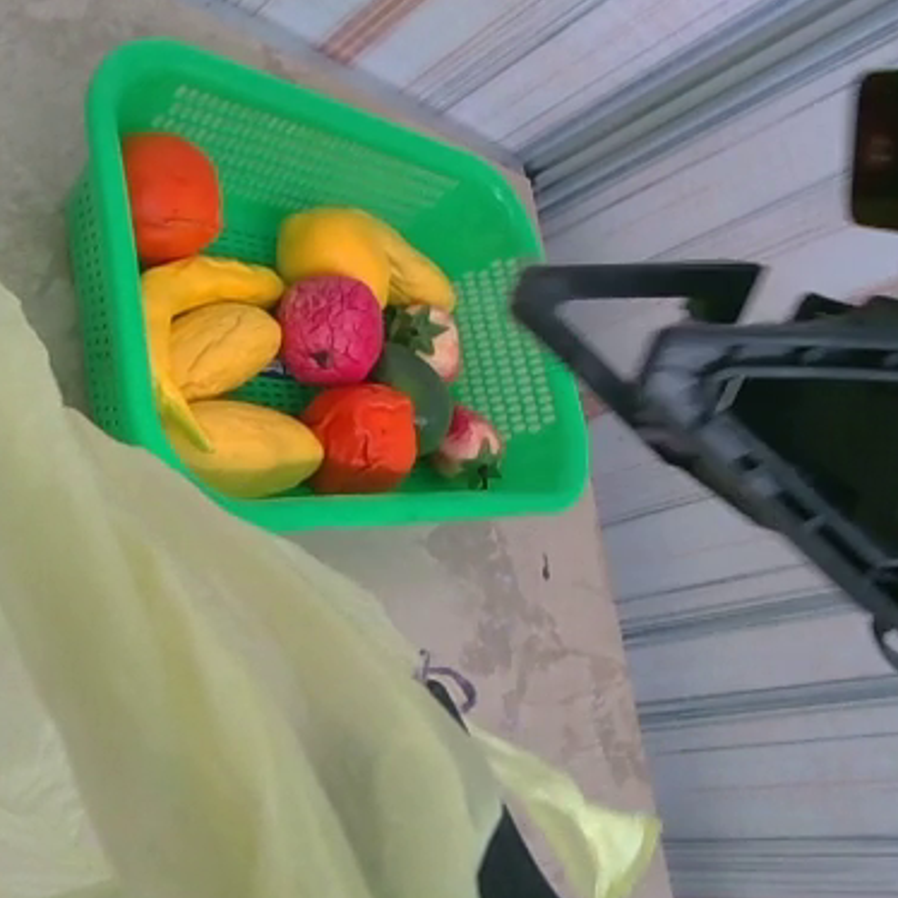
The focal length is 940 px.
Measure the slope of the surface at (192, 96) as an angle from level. 76°
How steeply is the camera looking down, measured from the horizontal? 36°
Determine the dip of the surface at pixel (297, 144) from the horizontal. 80°
